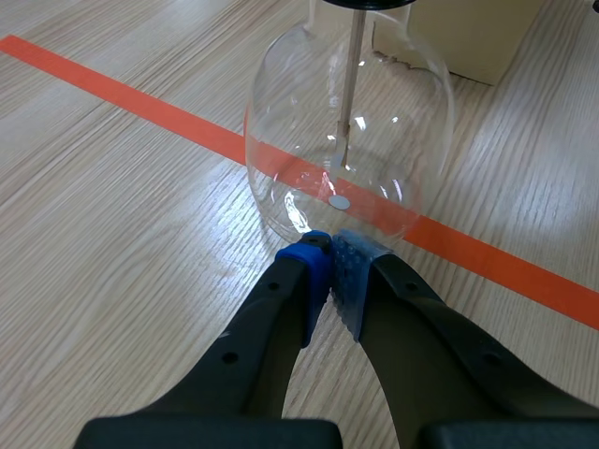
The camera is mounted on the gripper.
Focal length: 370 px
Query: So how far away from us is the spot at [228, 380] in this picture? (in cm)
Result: Somewhere near 7.0 centimetres.
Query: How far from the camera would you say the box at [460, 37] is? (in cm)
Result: Depth: 24.7 centimetres.
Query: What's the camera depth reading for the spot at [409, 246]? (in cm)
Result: Approximately 19.5 centimetres.
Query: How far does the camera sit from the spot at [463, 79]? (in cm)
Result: Depth: 26.6 centimetres.
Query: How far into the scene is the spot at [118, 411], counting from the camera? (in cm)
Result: Around 15.6 centimetres.
